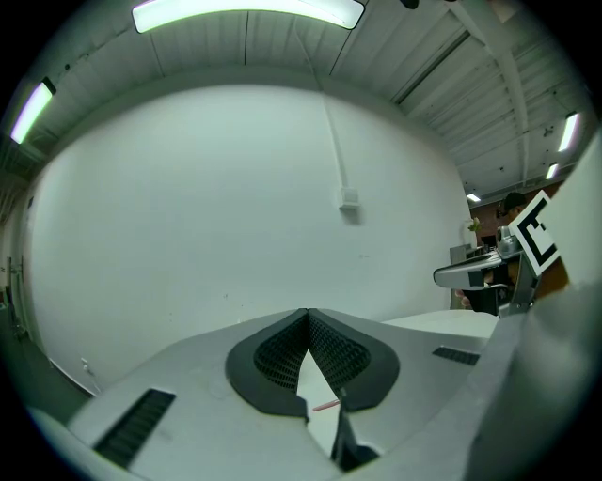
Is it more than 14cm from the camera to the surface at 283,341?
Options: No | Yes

No

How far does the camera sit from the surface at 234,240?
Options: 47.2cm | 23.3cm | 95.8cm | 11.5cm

47.2cm

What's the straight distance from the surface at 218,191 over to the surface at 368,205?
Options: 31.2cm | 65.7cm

65.7cm

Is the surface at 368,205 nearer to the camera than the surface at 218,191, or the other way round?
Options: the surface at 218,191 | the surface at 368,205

the surface at 218,191

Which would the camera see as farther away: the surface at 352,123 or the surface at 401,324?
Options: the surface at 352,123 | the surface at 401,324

the surface at 352,123

